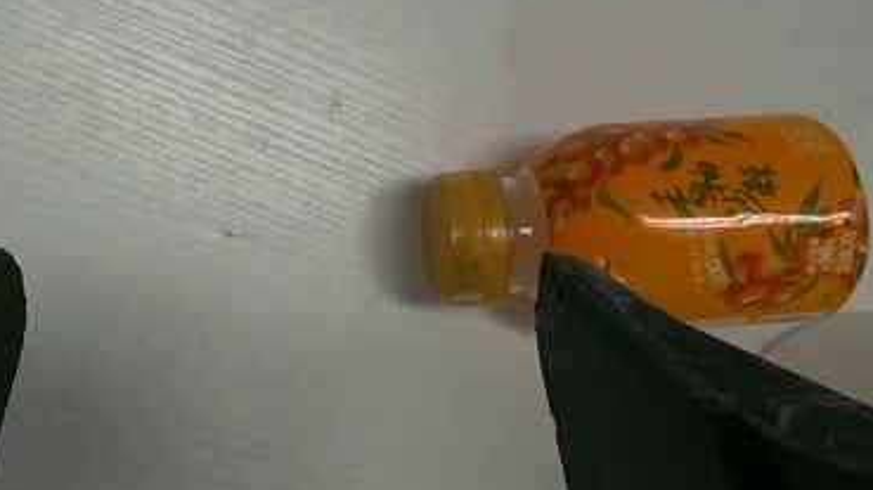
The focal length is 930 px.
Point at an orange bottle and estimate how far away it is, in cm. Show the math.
Location: (729, 218)
Edge pixels: (427, 218), (867, 218)
Apparent size = 867 − 427 = 440 px
Physical size ≈ 12.2 cm
Depth = focal length × physical size ÷ apparent size = 930 × 12.2 ÷ 440 = 25.8 cm
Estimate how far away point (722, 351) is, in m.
0.10
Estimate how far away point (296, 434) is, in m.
0.28
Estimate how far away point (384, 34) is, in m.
0.30
